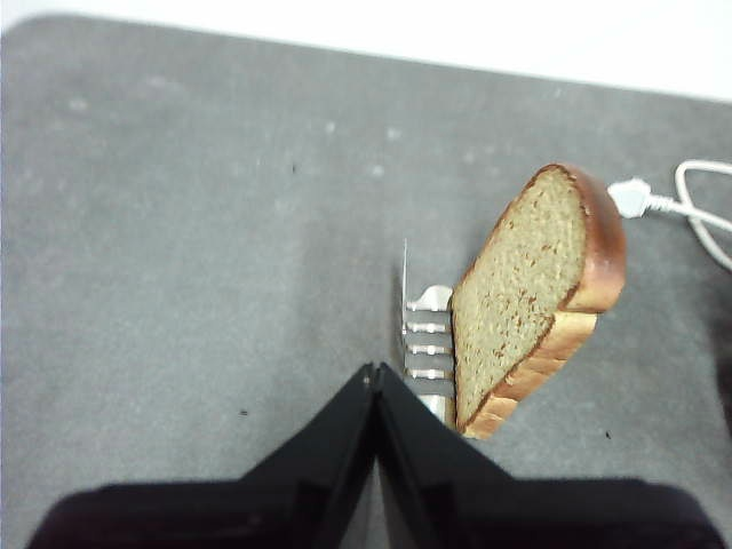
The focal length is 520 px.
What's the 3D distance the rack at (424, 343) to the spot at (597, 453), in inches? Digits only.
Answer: 4.8
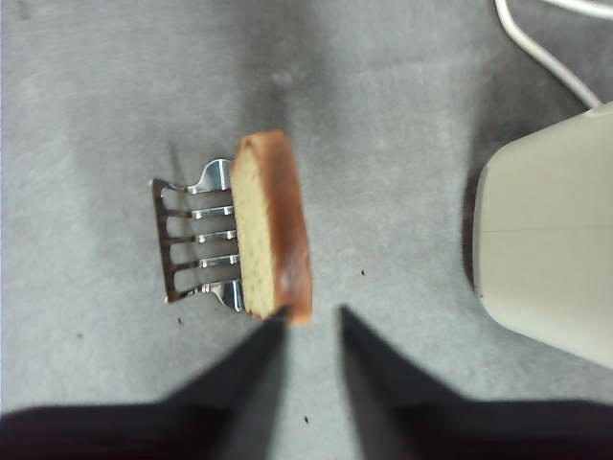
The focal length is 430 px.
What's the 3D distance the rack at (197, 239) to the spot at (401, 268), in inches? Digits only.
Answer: 6.5
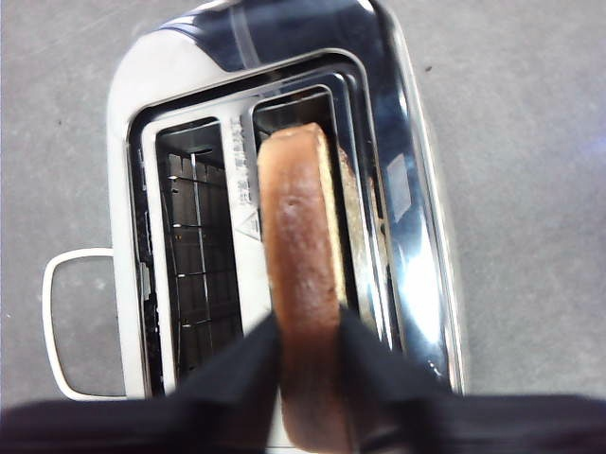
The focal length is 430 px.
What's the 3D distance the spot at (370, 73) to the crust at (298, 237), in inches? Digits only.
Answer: 3.5
